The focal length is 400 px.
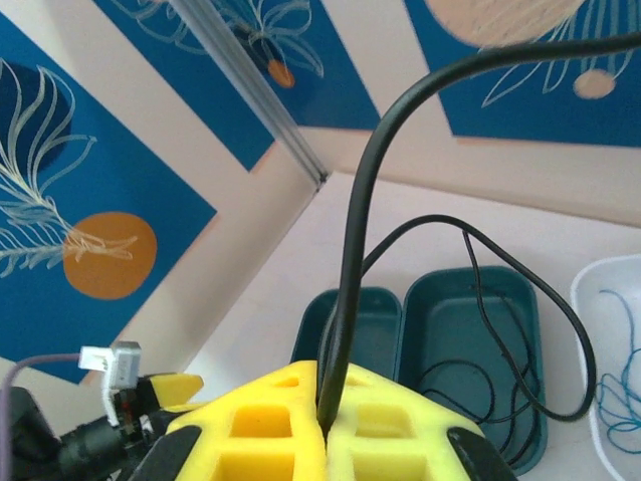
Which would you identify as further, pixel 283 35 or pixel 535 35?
pixel 283 35

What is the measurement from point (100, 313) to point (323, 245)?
1.409 ft

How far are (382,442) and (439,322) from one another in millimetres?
544

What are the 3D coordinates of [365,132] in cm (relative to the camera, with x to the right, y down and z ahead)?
(8.2, -19.9, 72.5)

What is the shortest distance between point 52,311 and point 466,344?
2.160ft

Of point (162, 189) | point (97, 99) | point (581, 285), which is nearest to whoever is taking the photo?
point (581, 285)

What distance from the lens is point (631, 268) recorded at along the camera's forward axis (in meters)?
0.452

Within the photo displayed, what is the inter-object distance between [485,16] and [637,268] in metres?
0.331

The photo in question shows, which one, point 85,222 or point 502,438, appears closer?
point 502,438

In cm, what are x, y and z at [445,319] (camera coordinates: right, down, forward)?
(18.1, 11.5, 57.0)

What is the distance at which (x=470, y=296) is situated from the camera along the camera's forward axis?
1.859ft

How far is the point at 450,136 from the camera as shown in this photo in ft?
1.970

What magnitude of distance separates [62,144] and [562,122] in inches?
27.73

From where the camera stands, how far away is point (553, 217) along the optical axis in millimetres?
580

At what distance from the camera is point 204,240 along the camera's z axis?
818 millimetres

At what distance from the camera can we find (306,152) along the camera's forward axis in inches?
35.77

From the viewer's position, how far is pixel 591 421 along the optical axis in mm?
373

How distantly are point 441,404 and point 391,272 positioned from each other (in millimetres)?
228

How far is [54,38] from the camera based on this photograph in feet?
1.881

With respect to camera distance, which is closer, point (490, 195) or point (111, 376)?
point (111, 376)

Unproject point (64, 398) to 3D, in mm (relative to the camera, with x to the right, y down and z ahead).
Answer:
(-461, 285, 702)

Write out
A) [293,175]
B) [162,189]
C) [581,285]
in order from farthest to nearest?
[293,175], [162,189], [581,285]

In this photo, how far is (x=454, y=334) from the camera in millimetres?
550
